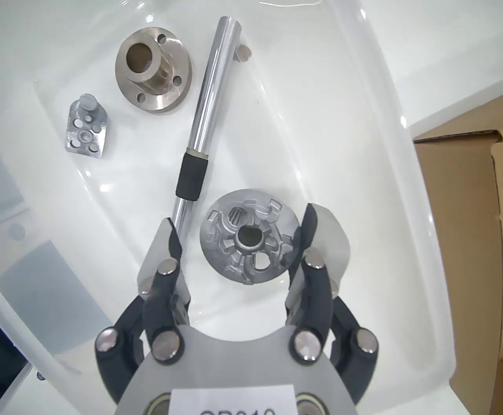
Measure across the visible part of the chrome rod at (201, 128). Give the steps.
True span ≈ 1.5 cm
Edges: (192, 126), (213, 132)
Span in the image = √((213 − 192)² + (132 − 126)²) = 22 px
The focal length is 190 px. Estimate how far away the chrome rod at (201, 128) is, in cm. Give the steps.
Depth = focal length × true span / span in the image = 190 × 1.5 / 22 = 13.0 cm
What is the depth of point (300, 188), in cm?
15.9
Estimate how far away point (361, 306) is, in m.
0.18
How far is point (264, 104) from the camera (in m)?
0.14
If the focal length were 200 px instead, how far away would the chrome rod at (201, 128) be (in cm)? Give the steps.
Depth = focal length × true span / span in the image = 200 × 1.5 / 22 = 13.6 cm
